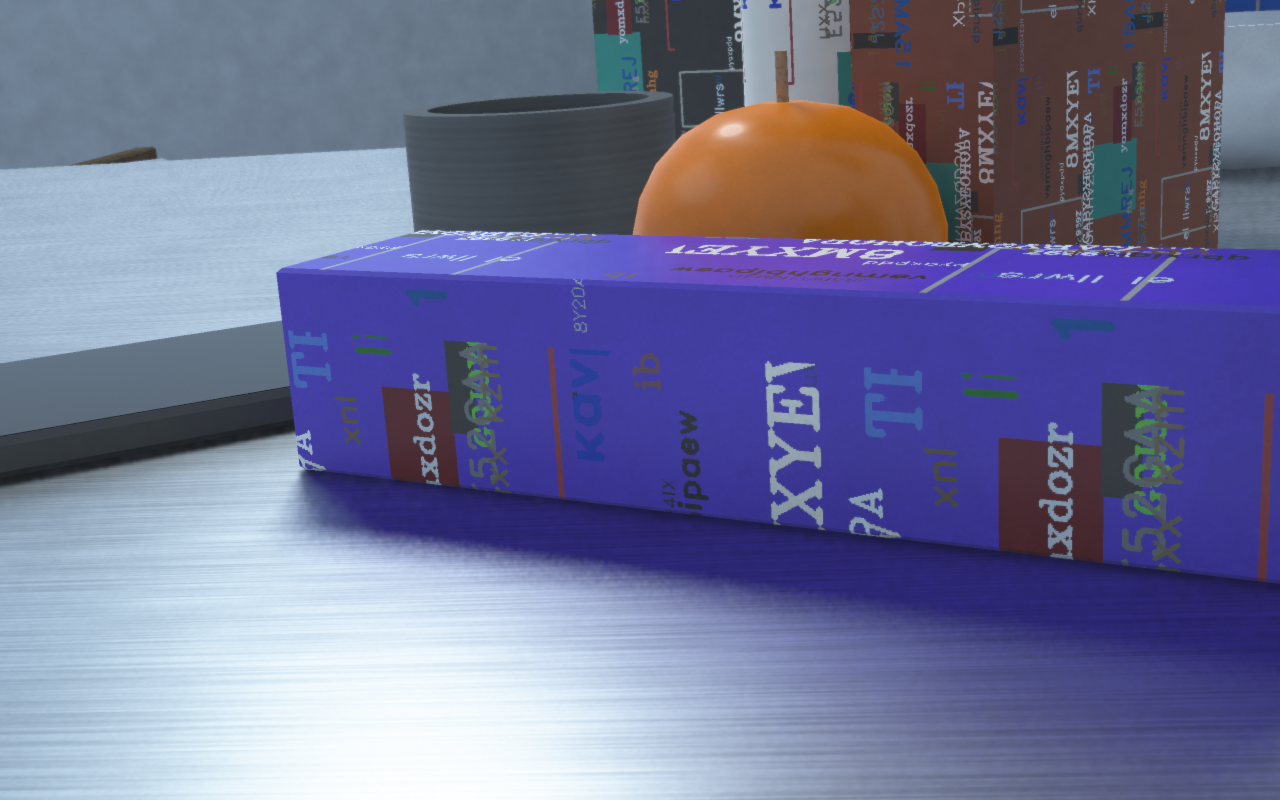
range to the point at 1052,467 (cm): 22.7
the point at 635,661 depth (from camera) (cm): 20.4
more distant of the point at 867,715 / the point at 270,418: point at 270,418
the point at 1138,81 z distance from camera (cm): 35.6
